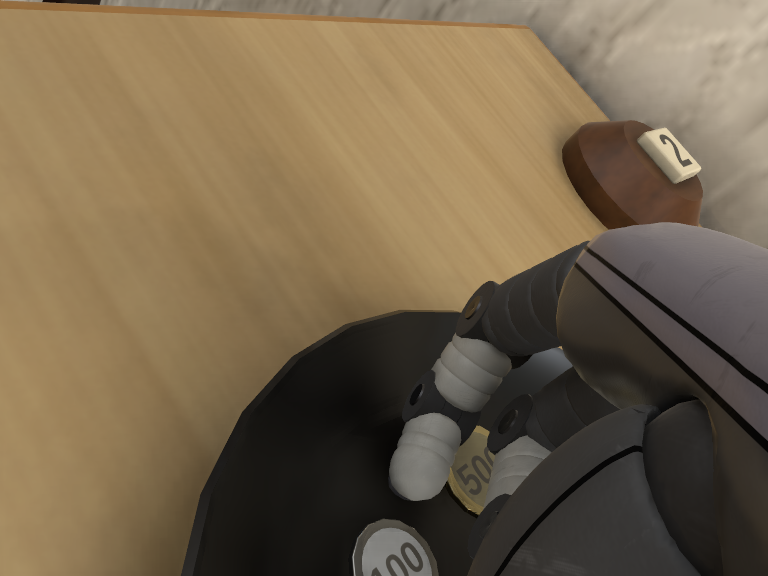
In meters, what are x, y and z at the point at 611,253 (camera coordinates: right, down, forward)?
(0.036, -0.005, 0.111)

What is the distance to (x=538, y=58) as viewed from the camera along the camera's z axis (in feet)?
1.347

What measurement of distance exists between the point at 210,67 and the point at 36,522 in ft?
0.525

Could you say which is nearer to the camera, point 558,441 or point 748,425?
point 748,425

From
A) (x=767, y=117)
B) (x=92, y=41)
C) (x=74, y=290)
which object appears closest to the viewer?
(x=74, y=290)

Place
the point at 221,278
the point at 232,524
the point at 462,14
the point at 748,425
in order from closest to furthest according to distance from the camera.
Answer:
the point at 748,425 < the point at 232,524 < the point at 221,278 < the point at 462,14

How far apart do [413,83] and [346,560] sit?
220mm

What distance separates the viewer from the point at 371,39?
31.3 cm

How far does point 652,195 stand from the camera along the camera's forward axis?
1.065 ft

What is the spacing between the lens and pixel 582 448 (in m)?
0.079

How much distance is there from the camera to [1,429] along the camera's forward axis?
138mm

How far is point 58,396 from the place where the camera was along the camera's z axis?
14.8 cm

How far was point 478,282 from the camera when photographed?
0.826 ft

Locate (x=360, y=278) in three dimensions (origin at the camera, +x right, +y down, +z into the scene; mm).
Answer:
(-7, -3, 219)

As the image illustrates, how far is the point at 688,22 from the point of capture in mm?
391

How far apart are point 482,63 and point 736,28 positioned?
0.139 meters

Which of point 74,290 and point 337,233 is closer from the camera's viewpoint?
point 74,290

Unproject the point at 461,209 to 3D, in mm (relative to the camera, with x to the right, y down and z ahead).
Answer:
(30, -30, 273)

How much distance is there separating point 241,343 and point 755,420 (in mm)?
137

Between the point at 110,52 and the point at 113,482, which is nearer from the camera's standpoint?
the point at 113,482

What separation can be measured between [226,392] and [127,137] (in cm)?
8.2

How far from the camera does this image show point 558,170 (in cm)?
33.9

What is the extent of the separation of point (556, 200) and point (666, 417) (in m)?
0.253
